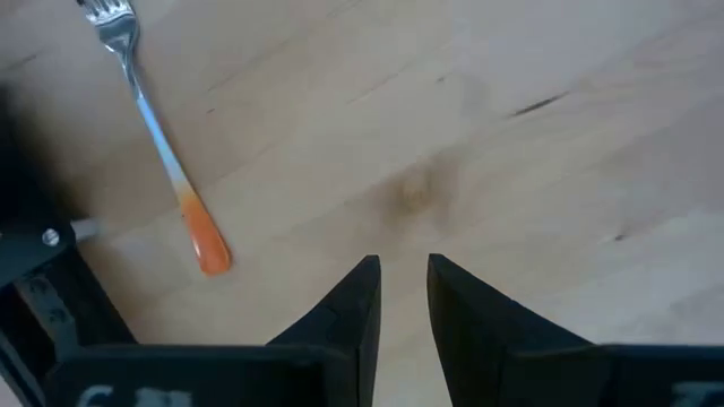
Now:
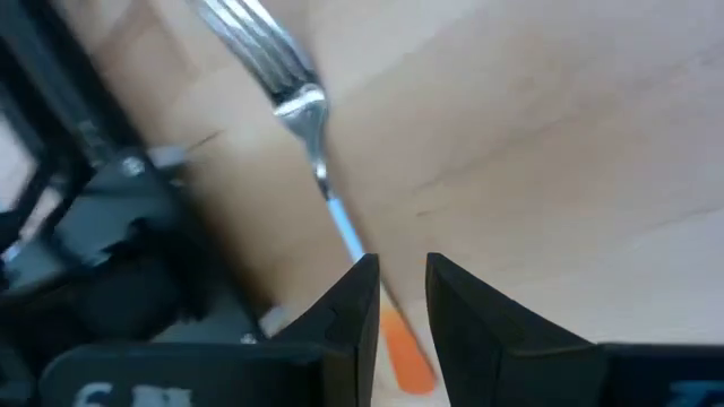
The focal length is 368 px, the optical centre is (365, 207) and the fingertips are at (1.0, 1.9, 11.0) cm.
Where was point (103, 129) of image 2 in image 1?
out of view
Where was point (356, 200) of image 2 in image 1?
[162, 104]
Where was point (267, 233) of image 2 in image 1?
[81, 145]
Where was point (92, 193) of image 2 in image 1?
out of view
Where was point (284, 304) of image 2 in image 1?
[99, 216]
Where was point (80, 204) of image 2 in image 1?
out of view
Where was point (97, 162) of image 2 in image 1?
out of view
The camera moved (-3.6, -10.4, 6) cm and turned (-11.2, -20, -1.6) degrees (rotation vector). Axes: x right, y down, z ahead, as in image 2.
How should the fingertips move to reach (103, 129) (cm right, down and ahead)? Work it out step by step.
In image 1: out of view, so can't triangulate
Depth ≈ 18.3 cm
Right of the camera ≈ -13.2 cm
Down from the camera ≈ -3.9 cm
From the fingertips = (right, down, depth) − fingertips = (-13.2, -3.9, 18.3) − (1.0, 1.9, 11.0) = (-14.2, -5.8, 7.3) cm
Would the fingertips close on that exact spot? no
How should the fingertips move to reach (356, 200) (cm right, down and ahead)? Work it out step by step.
In image 1: (162, 104)
Lens distortion: small
Without the rotation = (162, 104) rotated by (11.2, 20, 1.6) degrees = (303, 34)
Shift in y = 34 − 200 = -166 px
Pixels from centre = 34 − 207 = -173 px
Depth = (focal length × move down − pixels from centre × move ahead) / shift = (368 × (-10.4) − (-173) × 6) / (-166) = (-3827.2 − (-1038)) / (-166) = -2789.2 / (-166) = 16.8 cm
Right of the camera = (x − centre x) × depth / focal length = (356 − 365) × 16.8 / 368 = -0.4 cm
Down from the camera = (y − centre y) × depth / focal length = (200 − 207) × 16.8 / 368 = -0.3 cm
From the fingertips = (right, down, depth) − fingertips = (-0.4, -0.3, 16.8) − (1.0, 1.9, 11.0) = (-1.4, -2.2, 5.8) cm
Would the fingertips close on that exact spot? no
